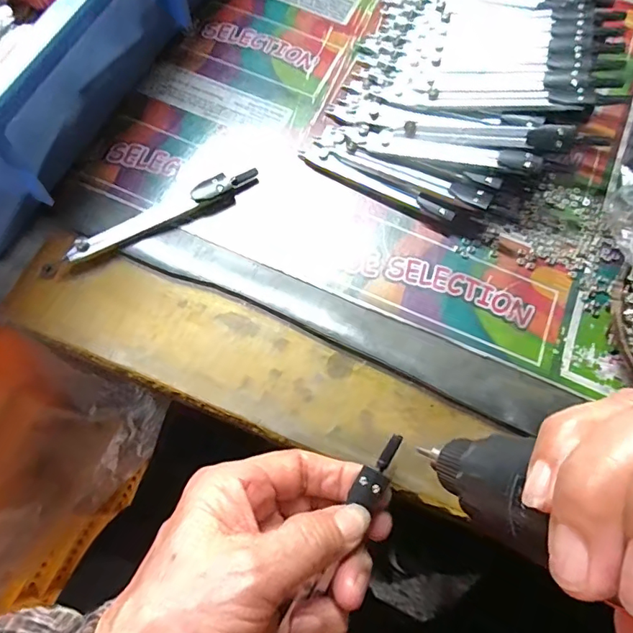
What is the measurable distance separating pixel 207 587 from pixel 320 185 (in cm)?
21.4

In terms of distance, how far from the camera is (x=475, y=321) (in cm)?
26.2

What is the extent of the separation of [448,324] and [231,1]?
0.27m

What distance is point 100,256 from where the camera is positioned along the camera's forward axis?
26.3cm

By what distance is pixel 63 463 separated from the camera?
1.861 ft

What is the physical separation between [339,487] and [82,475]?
476mm

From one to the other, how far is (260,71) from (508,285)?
0.681ft

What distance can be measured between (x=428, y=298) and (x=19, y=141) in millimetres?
216

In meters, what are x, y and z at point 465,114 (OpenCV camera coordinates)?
(0.085, -0.116, 0.282)

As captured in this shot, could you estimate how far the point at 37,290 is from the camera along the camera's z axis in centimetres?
26.3

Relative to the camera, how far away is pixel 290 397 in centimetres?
24.5

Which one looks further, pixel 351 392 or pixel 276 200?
pixel 276 200

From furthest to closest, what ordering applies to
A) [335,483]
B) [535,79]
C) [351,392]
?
1. [535,79]
2. [351,392]
3. [335,483]

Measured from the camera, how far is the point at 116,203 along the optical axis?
282 millimetres

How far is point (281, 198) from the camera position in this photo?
0.951 ft

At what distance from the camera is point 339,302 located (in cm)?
26.1

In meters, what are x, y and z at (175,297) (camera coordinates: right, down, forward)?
(-0.074, -0.010, 0.259)

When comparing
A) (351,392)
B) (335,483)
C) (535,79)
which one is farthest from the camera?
(535,79)

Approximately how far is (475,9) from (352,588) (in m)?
0.33

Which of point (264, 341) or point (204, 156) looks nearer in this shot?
point (264, 341)

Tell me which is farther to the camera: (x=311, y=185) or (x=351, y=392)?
(x=311, y=185)

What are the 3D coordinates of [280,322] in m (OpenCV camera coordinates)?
(-0.019, 0.003, 0.256)

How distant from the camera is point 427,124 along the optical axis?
279 mm
